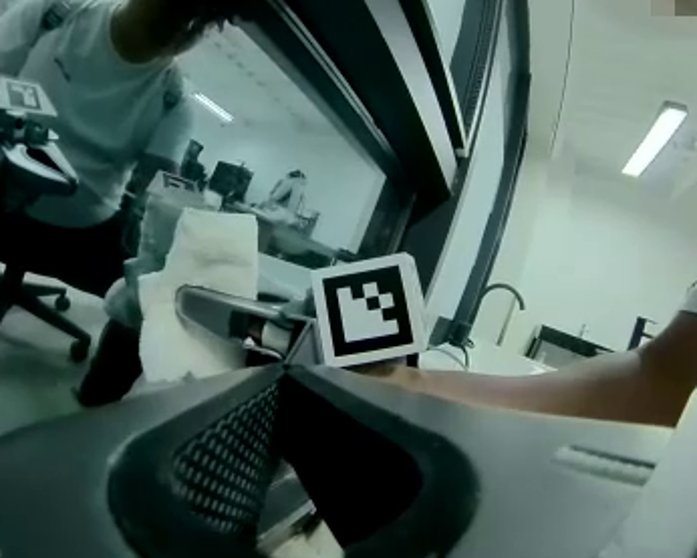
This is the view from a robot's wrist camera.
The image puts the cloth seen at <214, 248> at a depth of 24cm.
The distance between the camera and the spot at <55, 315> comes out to 75cm.
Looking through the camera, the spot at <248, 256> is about 26cm away.
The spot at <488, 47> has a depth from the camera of 60cm.
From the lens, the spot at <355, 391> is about 9cm away.
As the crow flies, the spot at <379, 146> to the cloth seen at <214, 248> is 39cm.
